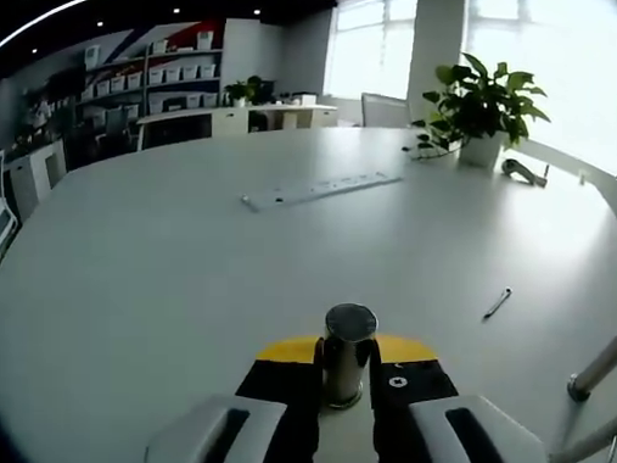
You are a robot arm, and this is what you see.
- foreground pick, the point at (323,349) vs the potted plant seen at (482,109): the point at (323,349)
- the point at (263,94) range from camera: 129.5 inches
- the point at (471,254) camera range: 9.6 inches
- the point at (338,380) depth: 4.1 inches
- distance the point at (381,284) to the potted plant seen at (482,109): 26.4 inches
